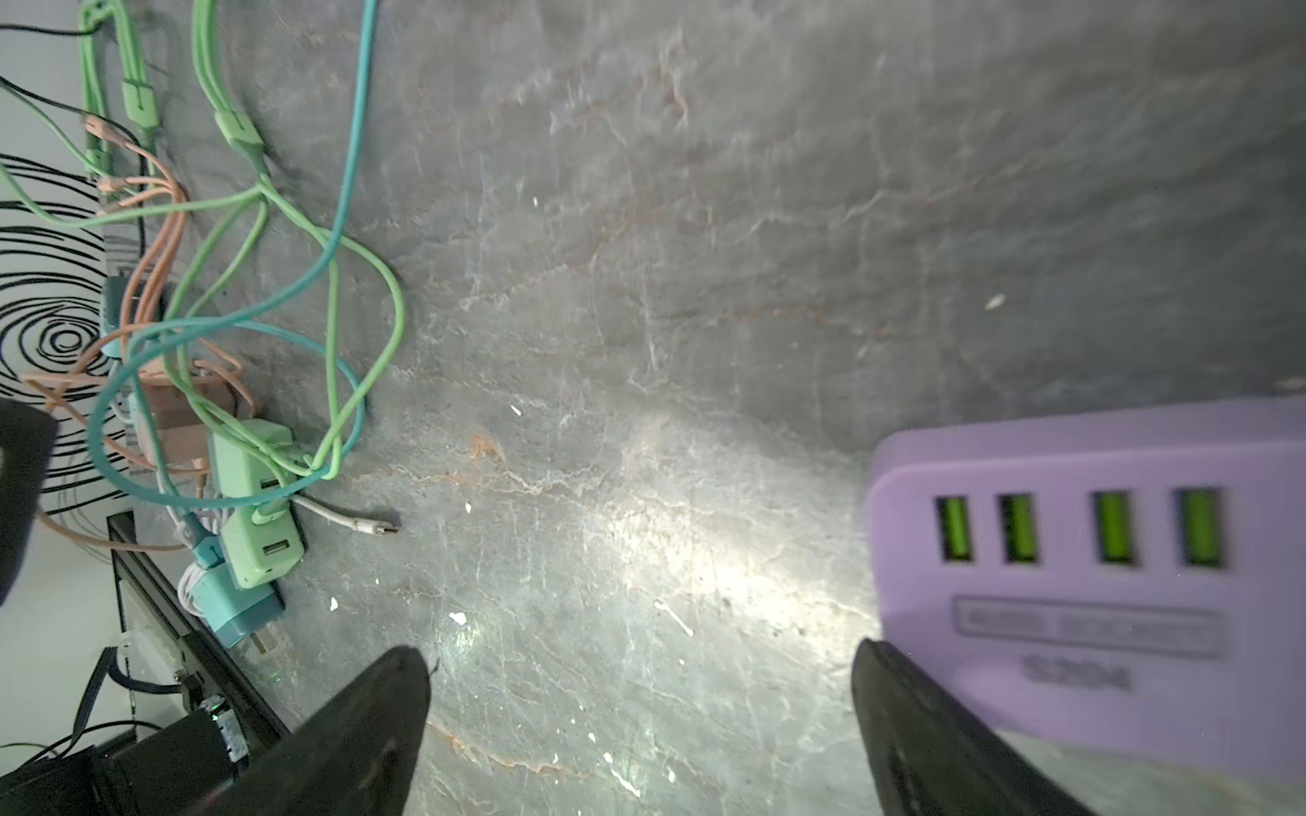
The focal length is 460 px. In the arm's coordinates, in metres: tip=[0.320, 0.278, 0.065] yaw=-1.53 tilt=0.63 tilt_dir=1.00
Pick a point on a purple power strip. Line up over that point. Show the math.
Purple power strip: at (1149, 655)
Going straight down, the gripper lands at: (724, 556)
Offset right in the picture ~ 0.084 m
Offset up in the picture ~ 0.013 m (as if seen from straight overhead; perspective puts the point's pixel below the landing spot)
Picture right, in the arm's axes = (cos(yaw), sin(yaw)) = (cos(-1.53), sin(-1.53)) = (0.041, -0.999)
Picture up, in the arm's axes = (-sin(yaw), cos(yaw)) = (0.999, 0.041)
Move = offset right * picture right + offset up * picture up = 0.084 * (0.041, -0.999) + 0.013 * (0.999, 0.041) = (0.016, -0.083) m
Goal = tip + move = (0.320, 0.278) + (0.016, -0.083) = (0.336, 0.195) m
Distance to move = sqrt(0.016**2 + (-0.083)**2) = 0.085 m
Already lined up (within 0.02 m)? 0.085 >= 0.02, so no
